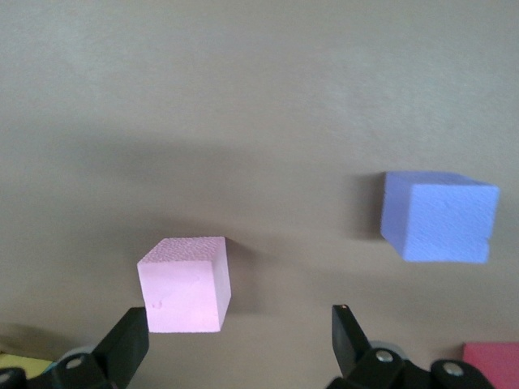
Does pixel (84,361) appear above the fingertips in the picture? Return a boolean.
false
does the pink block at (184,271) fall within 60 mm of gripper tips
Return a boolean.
false
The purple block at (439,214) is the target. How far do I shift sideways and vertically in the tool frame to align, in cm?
right by 13.9 cm, up by 3.9 cm
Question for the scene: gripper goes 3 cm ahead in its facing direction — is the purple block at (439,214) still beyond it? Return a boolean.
true
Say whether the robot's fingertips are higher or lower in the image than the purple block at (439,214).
lower
